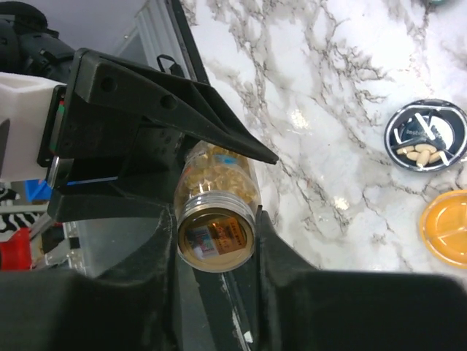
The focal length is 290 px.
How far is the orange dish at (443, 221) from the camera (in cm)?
29.0
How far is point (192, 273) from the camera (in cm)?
49.9
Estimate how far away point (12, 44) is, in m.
0.18
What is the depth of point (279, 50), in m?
0.42
